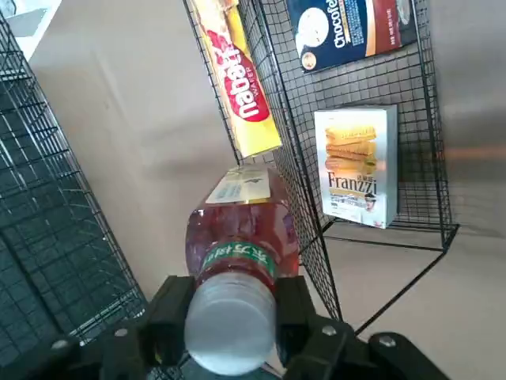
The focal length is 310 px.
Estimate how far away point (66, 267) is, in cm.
153.6
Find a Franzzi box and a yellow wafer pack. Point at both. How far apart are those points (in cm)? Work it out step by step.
Franzzi box: pixel (355, 164), depth ≈ 40.0 cm
Yellow wafer pack: pixel (235, 72), depth ≈ 24.7 cm
Difference in the image plane ≈ 15.9 cm
Depth difference = 40.0 - 24.7 = 15.3 cm
Distance = sqrt(difference in the image plane^2 + depth difference^2) = sqrt(15.9^2 + 15.3^2) = 22.1 cm
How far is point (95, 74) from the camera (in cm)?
89.9
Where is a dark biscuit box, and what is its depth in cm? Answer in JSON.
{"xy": [349, 27], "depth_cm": 32.4}
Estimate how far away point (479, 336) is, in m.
0.43
